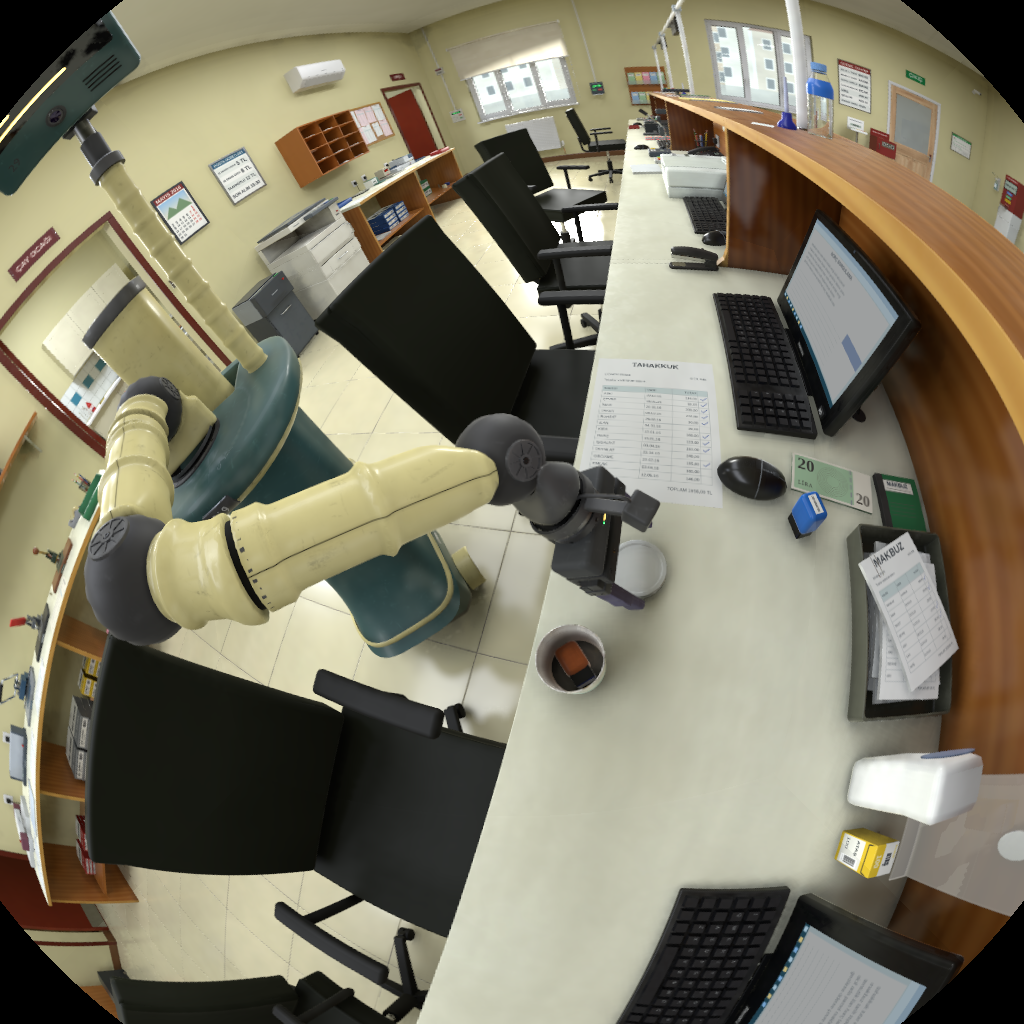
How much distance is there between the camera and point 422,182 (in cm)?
365.6

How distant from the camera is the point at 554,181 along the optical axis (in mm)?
3724

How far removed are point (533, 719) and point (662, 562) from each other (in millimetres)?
246

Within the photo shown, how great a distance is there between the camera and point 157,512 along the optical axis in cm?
23.3

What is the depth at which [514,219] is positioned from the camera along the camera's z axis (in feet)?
3.686

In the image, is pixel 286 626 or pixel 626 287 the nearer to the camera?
pixel 626 287

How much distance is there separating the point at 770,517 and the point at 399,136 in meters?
6.221

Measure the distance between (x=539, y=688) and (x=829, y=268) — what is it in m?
0.803

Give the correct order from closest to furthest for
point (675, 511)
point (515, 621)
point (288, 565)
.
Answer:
point (288, 565)
point (675, 511)
point (515, 621)

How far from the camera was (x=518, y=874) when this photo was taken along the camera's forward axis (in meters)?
0.313

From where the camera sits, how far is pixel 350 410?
2086 mm

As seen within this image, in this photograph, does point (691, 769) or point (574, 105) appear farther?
point (574, 105)

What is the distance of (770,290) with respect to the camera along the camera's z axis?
665 mm

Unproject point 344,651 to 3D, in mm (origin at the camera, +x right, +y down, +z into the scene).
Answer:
(-652, 543, 1346)

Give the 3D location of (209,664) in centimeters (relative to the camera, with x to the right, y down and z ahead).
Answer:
(-159.1, 80.2, 149.1)

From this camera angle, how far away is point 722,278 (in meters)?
0.720

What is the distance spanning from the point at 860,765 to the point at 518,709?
1.420ft

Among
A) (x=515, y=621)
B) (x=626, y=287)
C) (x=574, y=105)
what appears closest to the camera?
(x=626, y=287)

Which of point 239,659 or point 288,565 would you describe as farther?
point 239,659

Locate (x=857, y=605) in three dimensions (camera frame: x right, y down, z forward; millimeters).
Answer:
(428, 116, 335)

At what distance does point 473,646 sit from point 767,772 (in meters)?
1.036

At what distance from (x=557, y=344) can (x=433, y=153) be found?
4.326 meters

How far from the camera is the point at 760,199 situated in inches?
21.45
